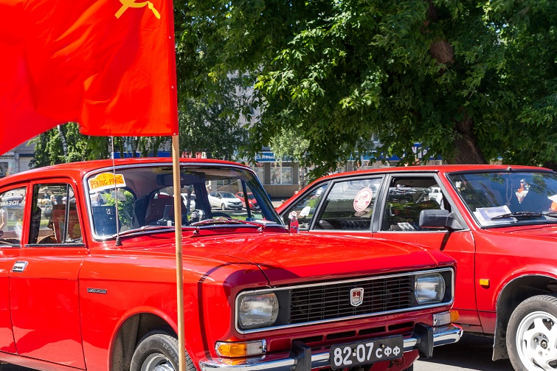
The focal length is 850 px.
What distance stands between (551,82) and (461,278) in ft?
31.1

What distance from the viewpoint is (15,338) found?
20.8 ft

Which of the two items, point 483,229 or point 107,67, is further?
point 483,229

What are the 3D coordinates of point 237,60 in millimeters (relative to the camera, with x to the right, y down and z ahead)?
(-769, -2371, 16205)

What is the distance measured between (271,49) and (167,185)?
10.2m

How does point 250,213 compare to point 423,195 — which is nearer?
point 250,213

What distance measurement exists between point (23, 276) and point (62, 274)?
536 mm

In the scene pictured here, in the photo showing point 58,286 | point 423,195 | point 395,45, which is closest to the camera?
point 58,286

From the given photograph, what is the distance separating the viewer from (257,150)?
17518 millimetres

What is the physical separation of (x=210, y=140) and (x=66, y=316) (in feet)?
177

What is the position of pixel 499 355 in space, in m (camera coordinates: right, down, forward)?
(1.84, 1.42, 7.12)

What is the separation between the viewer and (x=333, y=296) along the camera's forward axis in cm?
505

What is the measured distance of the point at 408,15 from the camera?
45.7 ft

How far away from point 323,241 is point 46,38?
2.18 m

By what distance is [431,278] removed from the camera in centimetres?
559

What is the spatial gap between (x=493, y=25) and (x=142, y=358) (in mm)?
11778

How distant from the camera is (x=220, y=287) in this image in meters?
4.63

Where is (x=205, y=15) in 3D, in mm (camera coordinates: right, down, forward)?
(-1415, -3297, 16585)

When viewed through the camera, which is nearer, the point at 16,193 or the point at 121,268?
the point at 121,268

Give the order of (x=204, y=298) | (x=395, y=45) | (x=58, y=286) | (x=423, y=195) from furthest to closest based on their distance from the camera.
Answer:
(x=395, y=45) > (x=423, y=195) > (x=58, y=286) > (x=204, y=298)

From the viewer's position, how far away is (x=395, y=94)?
1643 cm

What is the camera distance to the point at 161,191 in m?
6.04

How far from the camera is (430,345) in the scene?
537 centimetres
